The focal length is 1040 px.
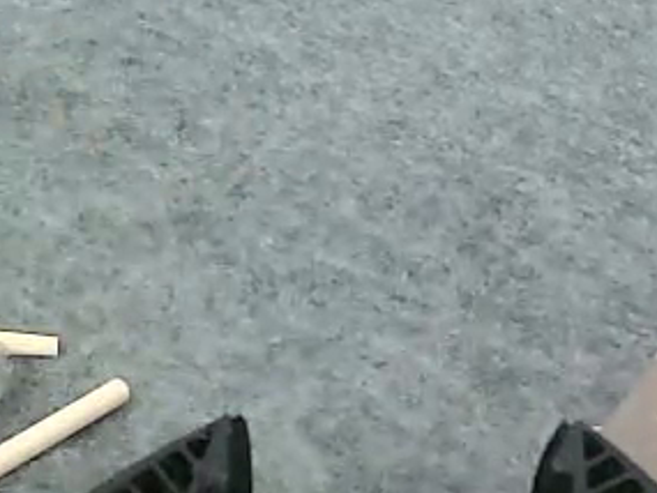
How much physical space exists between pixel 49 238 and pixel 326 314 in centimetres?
6.1

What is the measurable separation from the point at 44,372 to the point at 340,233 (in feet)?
0.243

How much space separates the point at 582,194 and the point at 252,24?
0.096 meters

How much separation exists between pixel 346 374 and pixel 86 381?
0.053 metres

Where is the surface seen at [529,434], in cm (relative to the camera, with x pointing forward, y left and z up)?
(22.0, -4.2, -3.9)

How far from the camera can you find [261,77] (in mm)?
263

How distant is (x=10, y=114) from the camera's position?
0.238m

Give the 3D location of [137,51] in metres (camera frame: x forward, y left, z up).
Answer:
(0.258, 0.048, 0.048)

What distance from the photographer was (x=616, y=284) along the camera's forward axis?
25.1 cm

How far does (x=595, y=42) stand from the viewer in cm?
30.4

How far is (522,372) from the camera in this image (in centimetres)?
22.9

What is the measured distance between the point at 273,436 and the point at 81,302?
0.048 meters

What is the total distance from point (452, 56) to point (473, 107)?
0.019m

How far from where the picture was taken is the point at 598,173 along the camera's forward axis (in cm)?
27.2

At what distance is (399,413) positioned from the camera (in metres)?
0.216

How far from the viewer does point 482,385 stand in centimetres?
22.5

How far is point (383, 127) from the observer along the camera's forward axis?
0.263 meters

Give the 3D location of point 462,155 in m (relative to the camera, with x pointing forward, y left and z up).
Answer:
(0.264, -0.034, 0.023)
